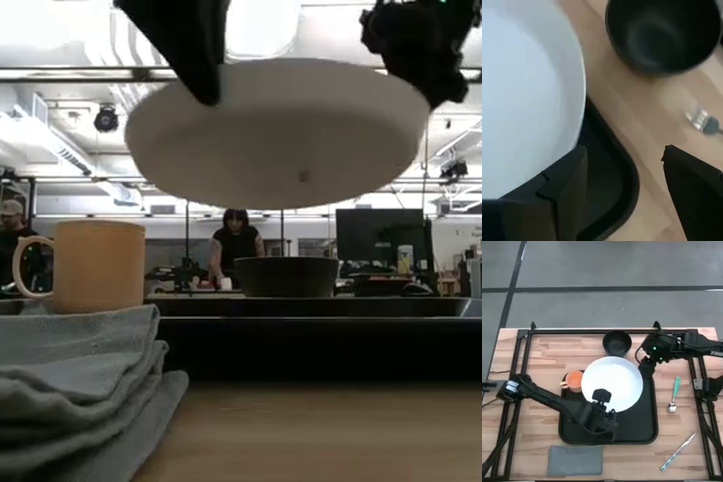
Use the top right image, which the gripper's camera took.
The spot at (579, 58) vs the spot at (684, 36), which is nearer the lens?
The spot at (579, 58)
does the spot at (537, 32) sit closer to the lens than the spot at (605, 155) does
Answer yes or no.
Yes
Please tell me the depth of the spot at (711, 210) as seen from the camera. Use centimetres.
Roughly 6.5 centimetres
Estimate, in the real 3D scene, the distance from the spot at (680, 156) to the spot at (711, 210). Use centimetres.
Roughly 2.7 centimetres
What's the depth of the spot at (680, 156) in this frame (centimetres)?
Roughly 8.9 centimetres
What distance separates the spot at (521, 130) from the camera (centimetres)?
Roughly 21.3 centimetres
